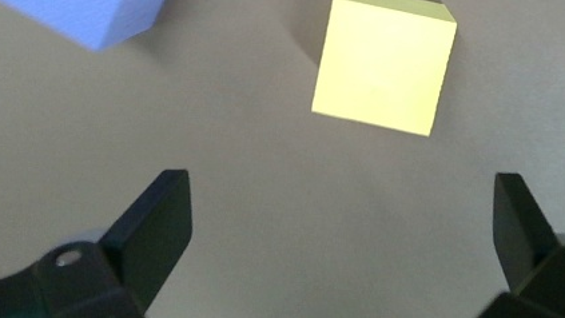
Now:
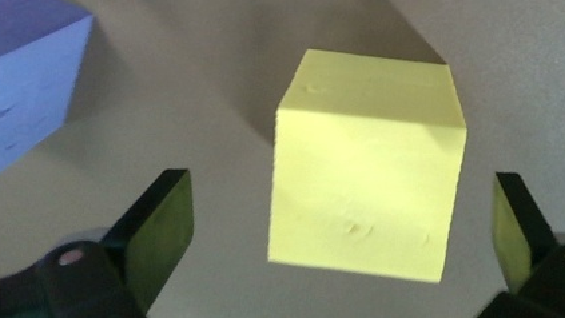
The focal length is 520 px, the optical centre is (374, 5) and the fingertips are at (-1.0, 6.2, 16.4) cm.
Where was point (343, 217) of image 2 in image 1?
[367, 81]
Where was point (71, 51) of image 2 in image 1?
out of view
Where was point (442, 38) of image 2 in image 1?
out of view
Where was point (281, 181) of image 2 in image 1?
[328, 50]
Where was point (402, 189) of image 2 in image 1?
[409, 63]
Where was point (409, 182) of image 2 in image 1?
[414, 59]
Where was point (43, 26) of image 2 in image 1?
out of view
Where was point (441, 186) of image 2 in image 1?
[436, 64]
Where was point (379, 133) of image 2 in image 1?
[398, 22]
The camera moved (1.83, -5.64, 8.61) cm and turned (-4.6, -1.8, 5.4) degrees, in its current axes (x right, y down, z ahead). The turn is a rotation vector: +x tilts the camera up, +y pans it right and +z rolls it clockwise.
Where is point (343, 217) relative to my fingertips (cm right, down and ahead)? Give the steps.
Same point in image 1: (367, 81)
Lens distortion: small
With the camera's turn undone = (367, 81) rotated by (4.6, 1.8, -5.4) degrees = (388, 38)
Shift in y = 38 - 217 = -179 px
Pixels from centre = 38 - 5 = 33 px
Depth = (focal length · move down - pixels from centre · move ahead) / shift = (520 · (-5.64) - 33 · 8.61) / (-179) = (-2932.8 - 284.13) / (-179) = -3216.93 / (-179) = 18.0 cm
Right of the camera = (x - centre x) · depth / focal length = (343 - 374) · 18.0 / 520 = -1.1 cm
Down from the camera = (y - centre y) · depth / focal length = (217 - 5) · 18.0 / 520 = 7.3 cm
Offset = (right, down, depth) - fingertips = (-1.1, 7.3, 18.0) - (-1.0, 6.2, 16.4) = (-0.1, 1.1, 1.6) cm
Would closing now pinch that exact spot? maybe
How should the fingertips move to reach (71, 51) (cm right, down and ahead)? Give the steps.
Same point in image 1: out of view, so can't triangulate
Depth ≈ 22.2 cm
Right of the camera ≈ -13.1 cm
Down from the camera ≈ 2.0 cm
Offset = (right, down, depth) - fingertips = (-13.1, 2.0, 22.2) - (-1.0, 6.2, 16.4) = (-12.1, -4.2, 5.8) cm
Would closing now pinch that exact spot? no
